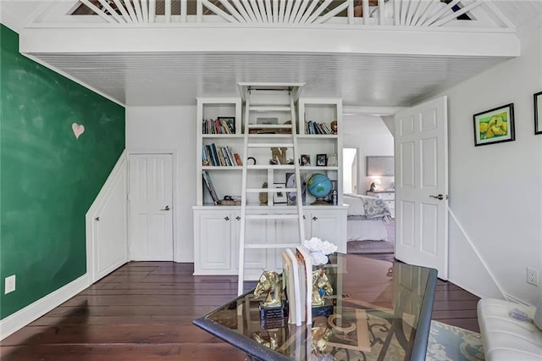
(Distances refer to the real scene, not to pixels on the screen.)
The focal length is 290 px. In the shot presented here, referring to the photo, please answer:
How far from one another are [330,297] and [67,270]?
8.76 ft

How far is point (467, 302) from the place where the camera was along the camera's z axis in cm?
268

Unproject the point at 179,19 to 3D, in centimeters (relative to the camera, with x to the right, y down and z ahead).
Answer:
(-74, -130, 231)

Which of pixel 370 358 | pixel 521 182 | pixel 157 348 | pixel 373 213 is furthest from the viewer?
pixel 373 213

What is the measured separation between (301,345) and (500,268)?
2.46 metres

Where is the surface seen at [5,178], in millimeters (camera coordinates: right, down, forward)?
(-2011, -16, 2162)

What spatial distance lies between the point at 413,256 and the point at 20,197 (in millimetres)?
4108

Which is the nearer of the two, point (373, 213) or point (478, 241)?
point (478, 241)

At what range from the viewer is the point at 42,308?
2.46 m

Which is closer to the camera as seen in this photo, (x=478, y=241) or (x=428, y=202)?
(x=478, y=241)

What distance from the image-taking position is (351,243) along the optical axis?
478 centimetres

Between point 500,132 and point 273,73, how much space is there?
2102 mm

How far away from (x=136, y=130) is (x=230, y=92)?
158 centimetres

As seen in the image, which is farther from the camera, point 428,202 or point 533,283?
point 428,202

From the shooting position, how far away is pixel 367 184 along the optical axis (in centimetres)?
829

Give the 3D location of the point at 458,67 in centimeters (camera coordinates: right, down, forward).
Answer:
(171, -103, 261)

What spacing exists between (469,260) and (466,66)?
1.90 m

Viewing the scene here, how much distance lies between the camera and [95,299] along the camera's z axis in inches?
109

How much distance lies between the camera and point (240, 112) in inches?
142

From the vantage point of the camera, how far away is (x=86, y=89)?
3.11m

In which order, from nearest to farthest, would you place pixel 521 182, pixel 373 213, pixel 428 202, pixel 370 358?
pixel 370 358, pixel 521 182, pixel 428 202, pixel 373 213

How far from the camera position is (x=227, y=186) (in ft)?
12.9

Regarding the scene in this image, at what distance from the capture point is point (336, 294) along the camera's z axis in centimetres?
157
